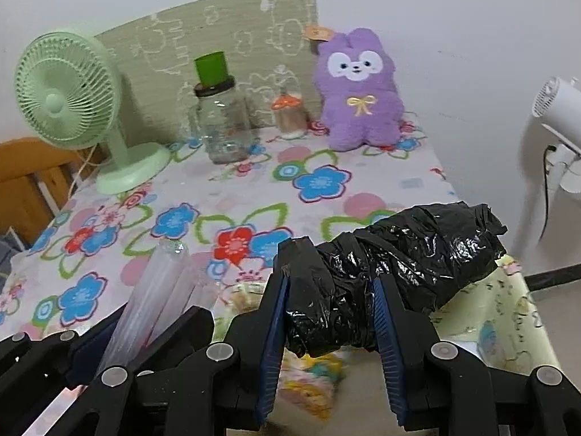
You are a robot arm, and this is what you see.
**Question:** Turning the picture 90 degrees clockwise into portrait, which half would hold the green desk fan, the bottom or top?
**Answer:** Top

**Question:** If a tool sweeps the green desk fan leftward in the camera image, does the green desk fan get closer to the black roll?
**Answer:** No

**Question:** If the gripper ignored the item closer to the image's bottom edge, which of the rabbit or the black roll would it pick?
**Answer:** The rabbit

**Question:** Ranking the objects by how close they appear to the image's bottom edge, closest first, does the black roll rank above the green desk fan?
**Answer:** Yes

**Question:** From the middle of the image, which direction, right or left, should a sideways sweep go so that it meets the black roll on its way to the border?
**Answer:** Right

